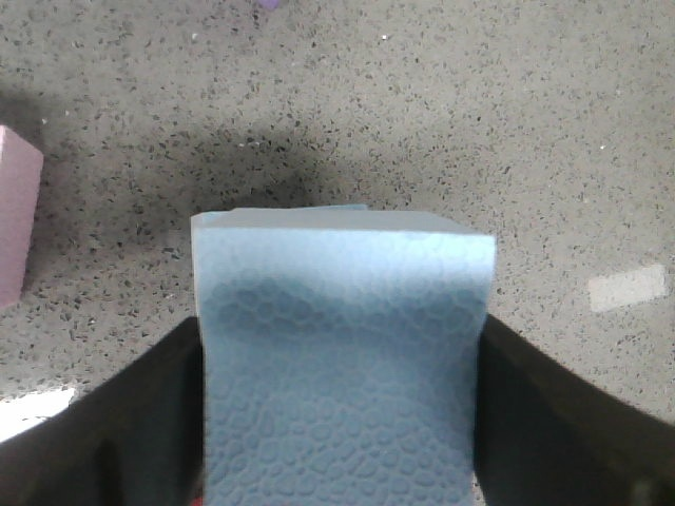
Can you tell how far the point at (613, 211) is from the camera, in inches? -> The range from the camera to the point at (613, 211) is 12.2 in.
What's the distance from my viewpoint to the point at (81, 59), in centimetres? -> The estimated depth of the point at (81, 59) from the camera is 21.7 cm.
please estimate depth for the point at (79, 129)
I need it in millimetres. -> Seen from the camera, the point at (79, 129) lies at a depth of 216 mm.
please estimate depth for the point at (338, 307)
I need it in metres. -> The camera is separated from the point at (338, 307) by 0.101 m.
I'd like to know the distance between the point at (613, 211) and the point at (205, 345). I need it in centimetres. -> The real-world distance between the point at (613, 211) and the point at (205, 345) is approximately 28.4 cm.
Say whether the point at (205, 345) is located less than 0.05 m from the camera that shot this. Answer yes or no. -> No
